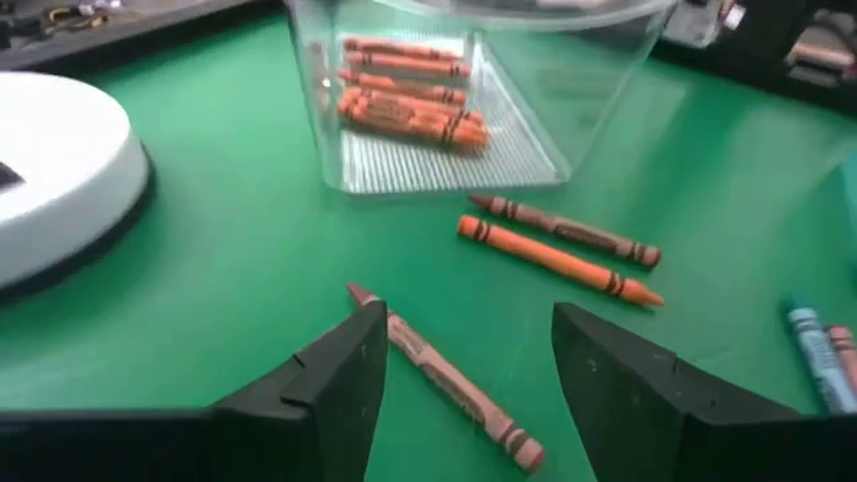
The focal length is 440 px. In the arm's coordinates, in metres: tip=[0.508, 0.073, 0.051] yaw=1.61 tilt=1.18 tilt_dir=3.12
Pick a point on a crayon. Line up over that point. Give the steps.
Crayon: at (449, 379)
Spot straight below the gripper: (444, 410)
Offset right in the picture ~ 0.000 m
Offset up in the picture ~ 0.008 m
Picture right, in the arm's axes = (cos(yaw), sin(yaw)) = (cos(1.61), sin(1.61)) = (-0.039, 0.999)
Picture up, in the arm's axes = (-sin(yaw), cos(yaw)) = (-0.999, -0.039)
Move = offset right * picture right + offset up * picture up = 0.000 * (-0.039, 0.999) + 0.008 * (-0.999, -0.039) = (-0.008, 0.000) m
New position = tip + move = (0.508, 0.073) + (-0.008, 0.000) = (0.500, 0.073) m
Length of the move = sqrt((-0.008)**2 + 0.000**2) = 0.008 m
Already lined up (within 0.02 m)? 0.008 < 0.02, so yes
